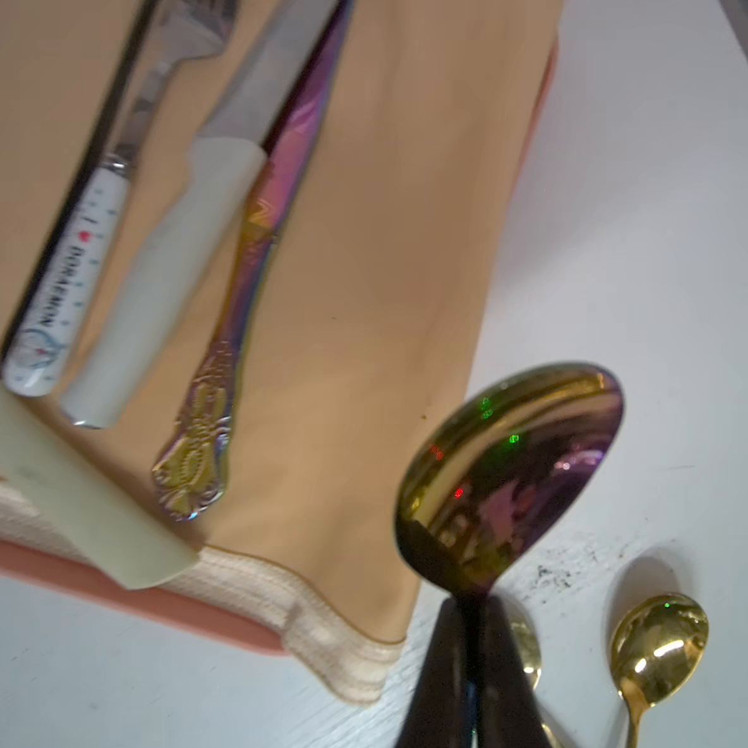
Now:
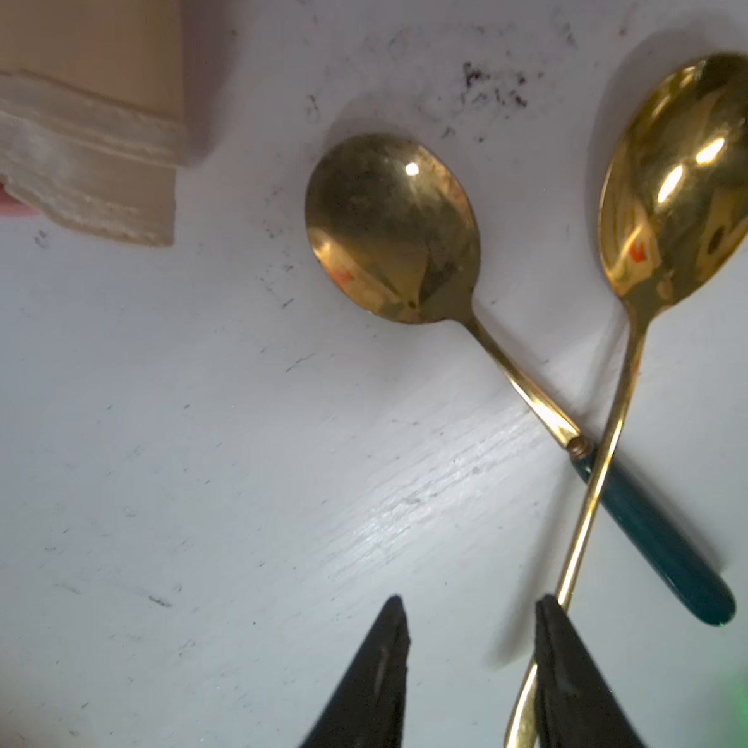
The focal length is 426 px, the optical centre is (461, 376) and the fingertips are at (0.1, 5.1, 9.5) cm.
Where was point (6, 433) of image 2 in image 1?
out of view
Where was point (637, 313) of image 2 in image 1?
[633, 709]
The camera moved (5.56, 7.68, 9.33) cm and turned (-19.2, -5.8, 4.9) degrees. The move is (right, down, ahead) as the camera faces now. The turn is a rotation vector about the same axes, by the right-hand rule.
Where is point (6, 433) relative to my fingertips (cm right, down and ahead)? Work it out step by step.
Match in image 1: out of view, so can't triangulate
Estimated depth ≈ 13.2 cm
Right of the camera = (x − centre x) × depth ÷ focal length = (6 − 461) × 13.2 ÷ 426 = -14.1 cm
Down from the camera = (y − centre y) × depth ÷ focal length = (433 − 376) × 13.2 ÷ 426 = 1.8 cm
Offset = (right, down, depth) − fingertips = (-14.1, 1.8, 13.2) − (0.1, 5.1, 9.5) = (-14.2, -3.3, 3.7) cm
Would closing now pinch that exact spot? no
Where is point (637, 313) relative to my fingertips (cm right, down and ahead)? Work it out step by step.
Match in image 1: (633, 709)
Lens distortion: small, but non-square pixels can throw off triangulation
Estimated depth ≈ 11.5 cm
Right of the camera = (x − centre x) × depth ÷ focal length = (637 − 461) × 11.5 ÷ 426 = 4.8 cm
Down from the camera = (y − centre y) × depth ÷ focal length = (313 − 376) × 11.5 ÷ 426 = -1.7 cm
Offset = (right, down, depth) − fingertips = (4.8, -1.7, 11.5) − (0.1, 5.1, 9.5) = (4.7, -6.8, 2.0) cm
Would closing now pinch that exact spot? no
